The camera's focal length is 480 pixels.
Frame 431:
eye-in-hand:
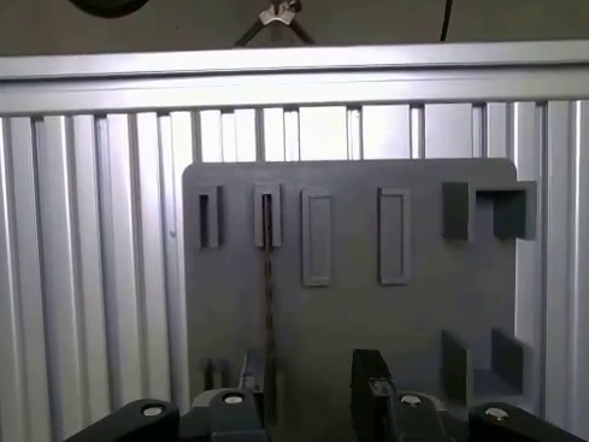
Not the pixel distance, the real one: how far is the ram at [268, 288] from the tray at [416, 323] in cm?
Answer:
9.6 centimeters
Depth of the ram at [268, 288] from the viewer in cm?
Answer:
29.3 centimeters
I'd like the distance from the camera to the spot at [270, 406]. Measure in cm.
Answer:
28.7 centimeters
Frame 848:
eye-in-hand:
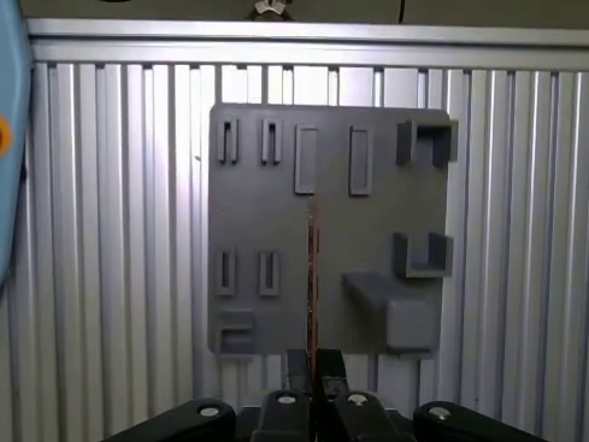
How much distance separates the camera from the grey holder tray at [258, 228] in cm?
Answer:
40.6 centimeters
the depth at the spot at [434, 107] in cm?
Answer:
42.0 centimeters
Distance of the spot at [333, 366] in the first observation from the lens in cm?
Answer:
30.1 centimeters
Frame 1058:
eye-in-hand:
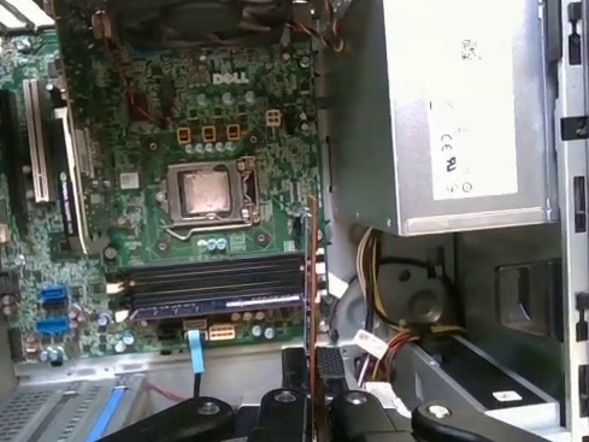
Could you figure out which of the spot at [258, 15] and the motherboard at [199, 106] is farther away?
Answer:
the motherboard at [199, 106]
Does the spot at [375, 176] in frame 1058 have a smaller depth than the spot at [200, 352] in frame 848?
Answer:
yes
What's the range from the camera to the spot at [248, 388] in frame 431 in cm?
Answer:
12.4 centimeters
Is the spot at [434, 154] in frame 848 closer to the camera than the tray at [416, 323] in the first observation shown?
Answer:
no
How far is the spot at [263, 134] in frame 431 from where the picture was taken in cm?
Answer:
29.7 centimeters
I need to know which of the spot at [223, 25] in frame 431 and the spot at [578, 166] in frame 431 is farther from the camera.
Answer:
the spot at [223, 25] in frame 431
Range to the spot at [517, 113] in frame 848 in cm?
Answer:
42.9 centimeters
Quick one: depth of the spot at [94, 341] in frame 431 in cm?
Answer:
29.9 centimeters
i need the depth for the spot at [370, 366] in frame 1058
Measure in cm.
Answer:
36.2 centimeters
